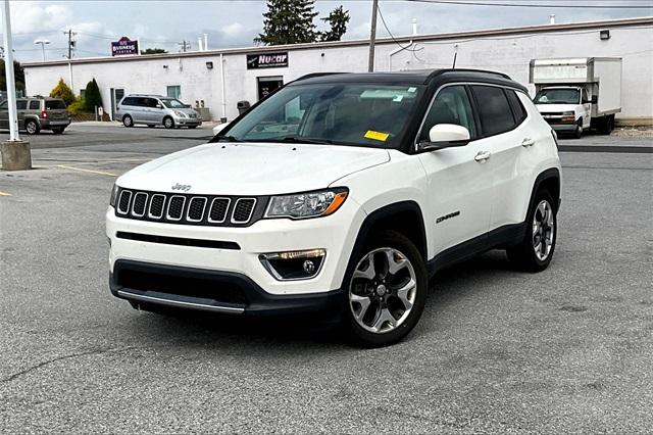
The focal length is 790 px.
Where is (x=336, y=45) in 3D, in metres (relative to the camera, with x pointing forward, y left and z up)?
(44.91, -0.55, 9.71)

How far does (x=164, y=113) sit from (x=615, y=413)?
39.7 m

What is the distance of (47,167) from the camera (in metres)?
17.2

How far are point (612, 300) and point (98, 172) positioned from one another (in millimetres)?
12596

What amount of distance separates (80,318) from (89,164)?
13.4m

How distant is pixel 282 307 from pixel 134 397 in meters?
0.93

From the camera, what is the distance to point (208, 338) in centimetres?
520

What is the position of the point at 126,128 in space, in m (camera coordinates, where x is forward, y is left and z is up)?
(42.62, 10.75, 4.79)

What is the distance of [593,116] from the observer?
30.4m

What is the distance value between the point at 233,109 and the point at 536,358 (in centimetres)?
4599

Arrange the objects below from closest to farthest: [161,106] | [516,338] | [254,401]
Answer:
[254,401]
[516,338]
[161,106]

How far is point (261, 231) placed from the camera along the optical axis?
4402 millimetres

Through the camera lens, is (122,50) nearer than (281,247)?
No

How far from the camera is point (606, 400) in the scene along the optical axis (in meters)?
4.13

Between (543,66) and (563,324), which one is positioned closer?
(563,324)

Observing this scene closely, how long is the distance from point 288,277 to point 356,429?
1.06 m

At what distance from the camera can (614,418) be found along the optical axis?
3.91 metres

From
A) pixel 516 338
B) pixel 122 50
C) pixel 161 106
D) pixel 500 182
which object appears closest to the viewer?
pixel 516 338

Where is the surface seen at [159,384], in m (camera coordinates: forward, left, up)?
(4.37, 0.92, -0.92)

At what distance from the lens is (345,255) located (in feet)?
15.2

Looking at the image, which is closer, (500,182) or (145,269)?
(145,269)

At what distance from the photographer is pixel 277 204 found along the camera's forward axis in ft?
14.6

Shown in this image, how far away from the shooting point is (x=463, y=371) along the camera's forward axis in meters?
4.56
